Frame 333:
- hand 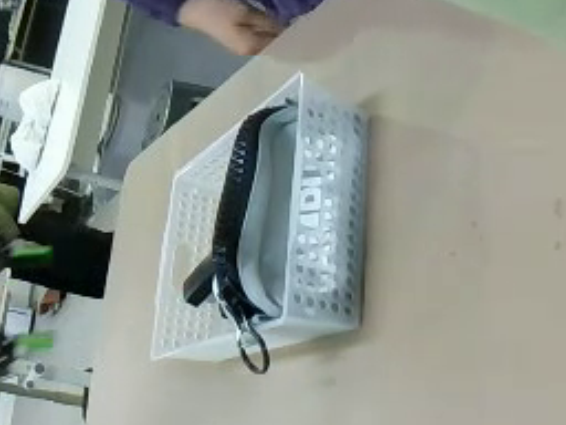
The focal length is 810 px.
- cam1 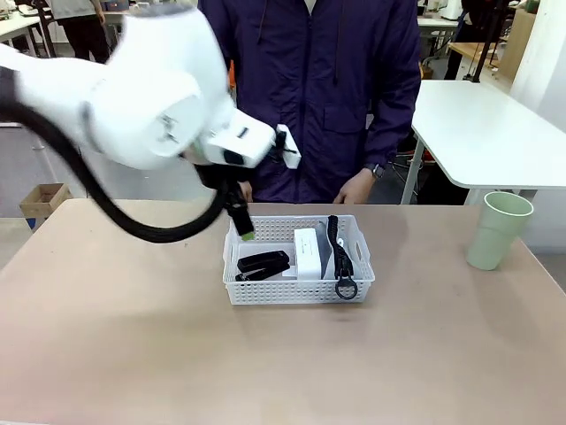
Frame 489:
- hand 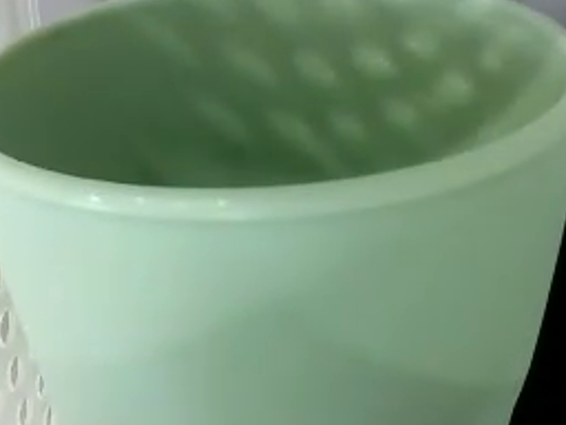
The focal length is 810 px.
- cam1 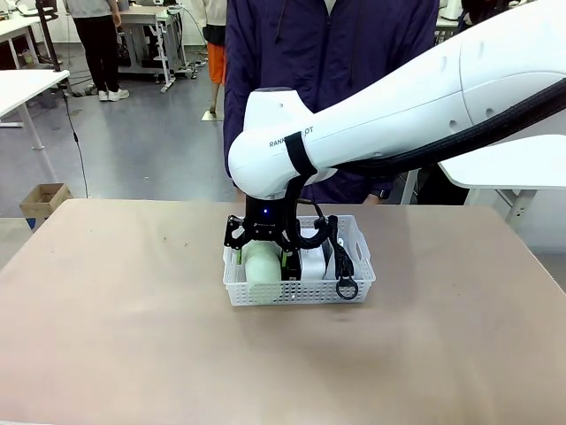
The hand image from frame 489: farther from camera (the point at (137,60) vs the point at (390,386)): The point at (137,60)
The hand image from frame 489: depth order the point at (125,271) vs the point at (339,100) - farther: The point at (339,100)
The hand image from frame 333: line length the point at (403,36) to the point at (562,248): 26.1 centimetres
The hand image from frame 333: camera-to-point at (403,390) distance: 53.9 centimetres
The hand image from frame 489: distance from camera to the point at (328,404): 8.1 centimetres
